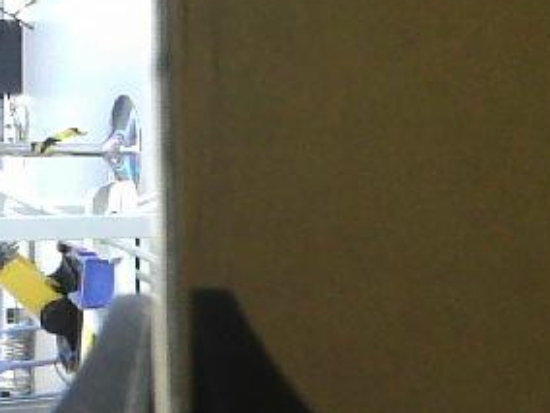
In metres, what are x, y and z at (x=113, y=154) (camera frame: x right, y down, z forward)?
(-0.617, -0.197, 3.622)

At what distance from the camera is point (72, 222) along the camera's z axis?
1.881 m

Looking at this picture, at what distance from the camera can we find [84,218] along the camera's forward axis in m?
1.889

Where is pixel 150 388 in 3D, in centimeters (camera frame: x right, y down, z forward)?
(-1.2, 1.8, 9.4)

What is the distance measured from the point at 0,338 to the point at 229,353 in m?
5.255

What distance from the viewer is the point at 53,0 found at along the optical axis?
15.740 ft

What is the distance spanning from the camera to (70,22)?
14.767 ft

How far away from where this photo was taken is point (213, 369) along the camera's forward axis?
0.097 metres

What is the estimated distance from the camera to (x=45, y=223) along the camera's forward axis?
72.97 inches

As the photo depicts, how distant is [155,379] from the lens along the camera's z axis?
9.6 centimetres

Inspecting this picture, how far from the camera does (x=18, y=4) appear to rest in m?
5.512

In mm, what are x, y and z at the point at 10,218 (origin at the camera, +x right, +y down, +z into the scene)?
(-508, 25, 1816)

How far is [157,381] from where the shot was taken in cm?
9.6
